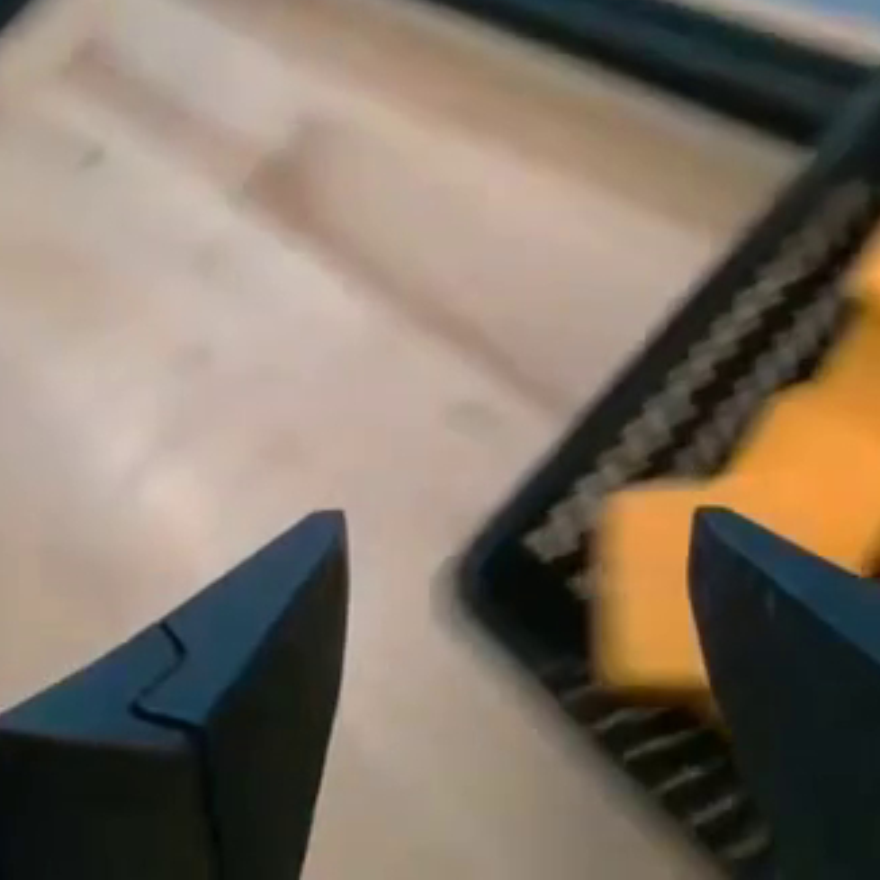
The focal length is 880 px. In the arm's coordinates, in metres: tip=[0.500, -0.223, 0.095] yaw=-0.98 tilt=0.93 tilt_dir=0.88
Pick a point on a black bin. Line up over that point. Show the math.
Black bin: pixel (511, 573)
Where the gripper would land: (604, 629)
Offset right in the image ~ -0.016 m
Offset up in the image ~ 0.012 m
Image right, in the arm's axes = (cos(yaw), sin(yaw)) = (cos(-0.98), sin(-0.98)) = (0.557, -0.830)
Image up, in the arm's axes = (-sin(yaw), cos(yaw)) = (0.830, 0.557)
Move = offset right * image right + offset up * image up = -0.016 * (0.557, -0.830) + 0.012 * (0.830, 0.557) = (0.001, 0.020) m
New position = tip + move = (0.500, -0.223) + (0.001, 0.020) = (0.501, -0.203) m
Distance to move = sqrt(0.001**2 + 0.020**2) = 0.02002 m
Lined up already (within 0.02 m)? 0.02002 >= 0.02, so no
